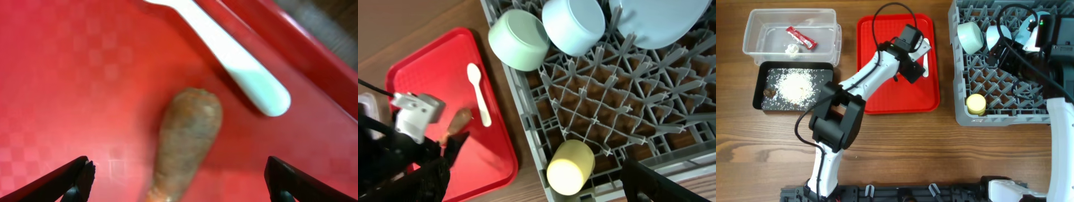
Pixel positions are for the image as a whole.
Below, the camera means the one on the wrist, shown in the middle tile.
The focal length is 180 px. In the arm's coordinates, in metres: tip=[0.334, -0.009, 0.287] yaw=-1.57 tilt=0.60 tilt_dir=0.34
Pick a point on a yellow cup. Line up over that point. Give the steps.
Yellow cup: pixel (568, 165)
Going straight down, the gripper lands at: (566, 135)
Offset right in the picture ≈ 0.007 m
Offset up in the picture ≈ -0.040 m
Picture right, in the arm's axes = (cos(yaw), sin(yaw)) = (cos(-1.57), sin(-1.57)) = (0.001, -1.000)
Picture up, in the arm's axes = (-sin(yaw), cos(yaw)) = (1.000, 0.001)
Move = offset right · picture right + offset up · picture up = 0.007 · (0.001, -1.000) + (-0.040) · (1.000, 0.001) = (-0.040, -0.007) m
Target = tip + move = (0.334, -0.009) + (-0.040, -0.007) = (0.294, -0.016) m
Length of the move = √((-0.040)² + (-0.007)²) = 0.041 m
Lined up before moving (within 0.02 m)? 0.041 ≥ 0.02, so no
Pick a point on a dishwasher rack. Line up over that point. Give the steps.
Dishwasher rack: pixel (593, 95)
Going straight down, the gripper lands at: (566, 135)
Offset right in the picture ≈ 0.055 m
Offset up in the picture ≈ 0.081 m
Picture right, in the arm's axes = (cos(yaw), sin(yaw)) = (cos(-1.57), sin(-1.57)) = (0.001, -1.000)
Picture up, in the arm's axes = (-sin(yaw), cos(yaw)) = (1.000, 0.001)
Move = offset right · picture right + offset up · picture up = 0.055 · (0.001, -1.000) + 0.081 · (1.000, 0.001) = (0.081, -0.055) m
Target = tip + move = (0.334, -0.009) + (0.081, -0.055) = (0.415, -0.064) m
Length of the move = √(0.081² + (-0.055)²) = 0.098 m
Lined up before moving (within 0.02 m)? 0.098 ≥ 0.02, so no
